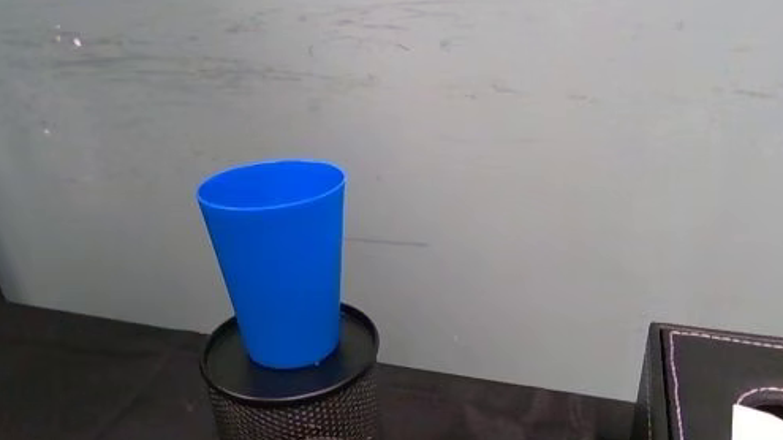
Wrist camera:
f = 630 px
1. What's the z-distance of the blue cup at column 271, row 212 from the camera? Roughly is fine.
Maybe 0.24 metres.
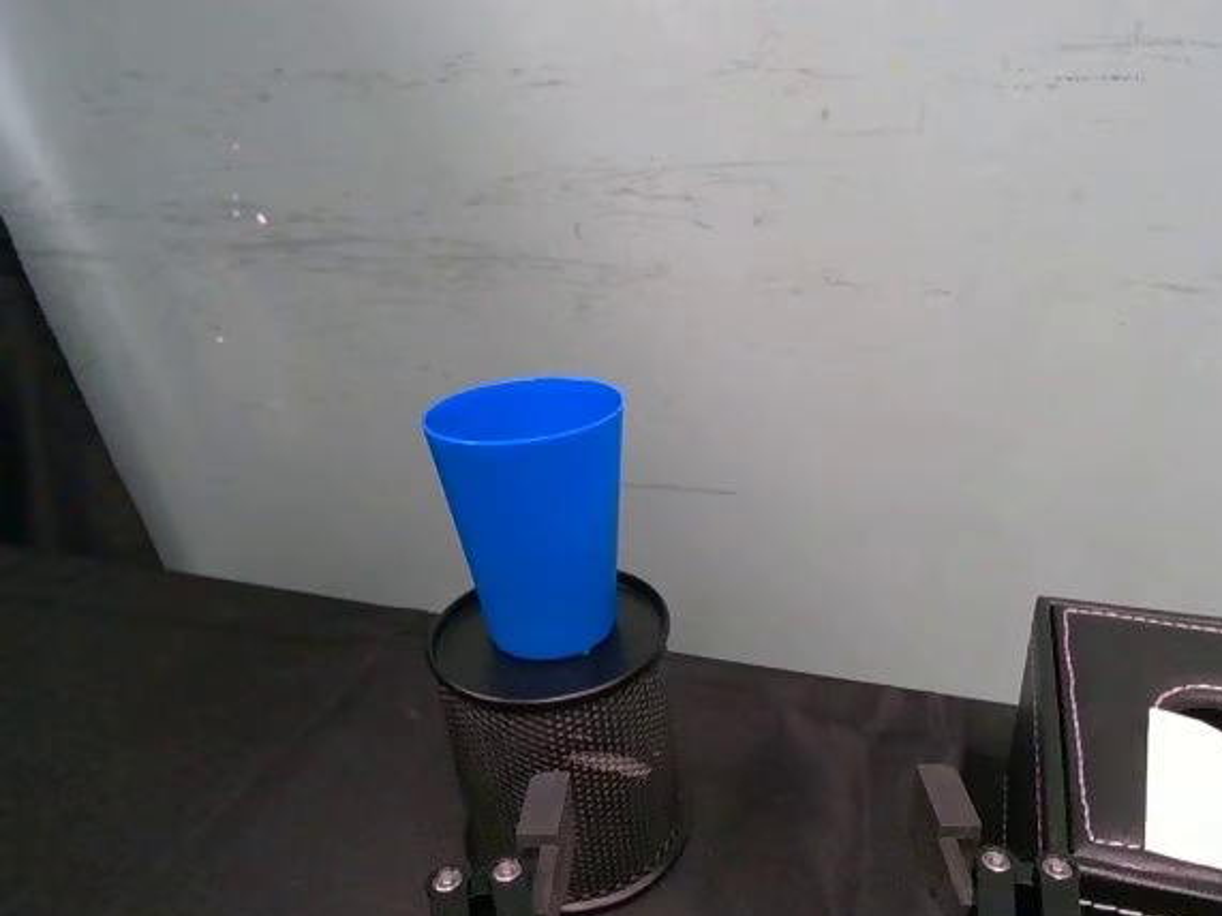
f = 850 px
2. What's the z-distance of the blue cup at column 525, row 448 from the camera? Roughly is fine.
Maybe 0.24 metres.
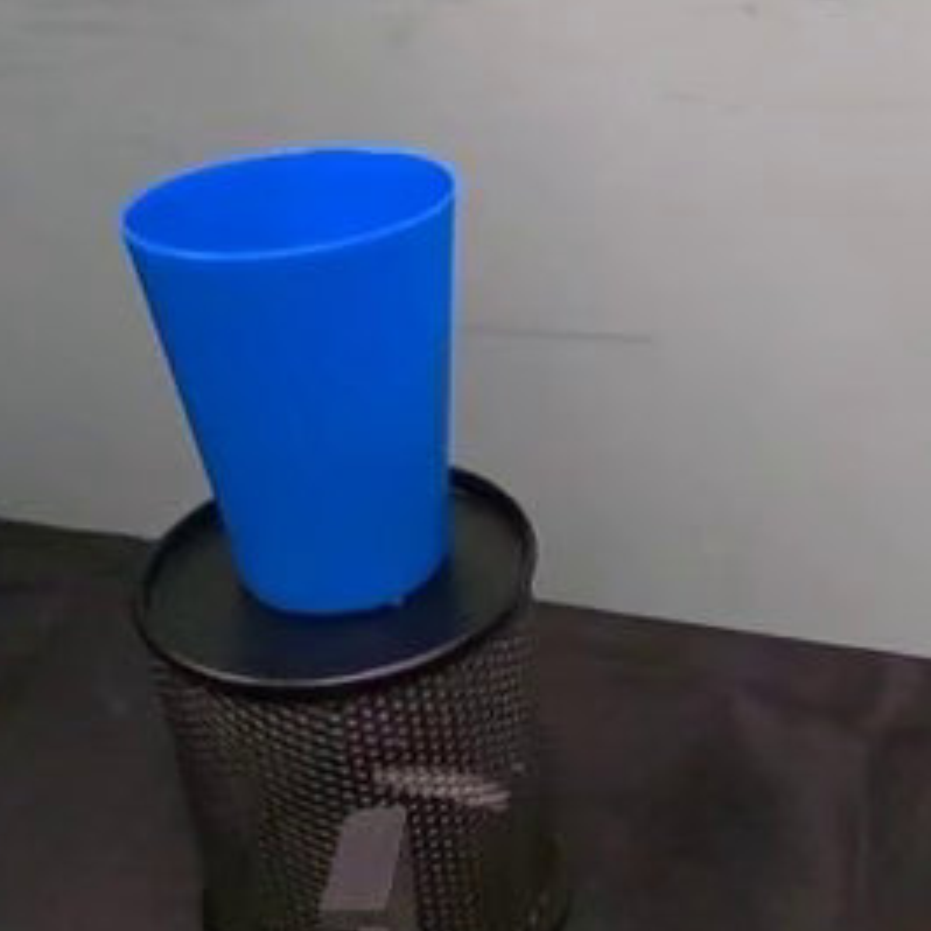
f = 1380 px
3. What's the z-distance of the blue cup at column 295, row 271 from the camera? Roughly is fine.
Maybe 0.23 metres.
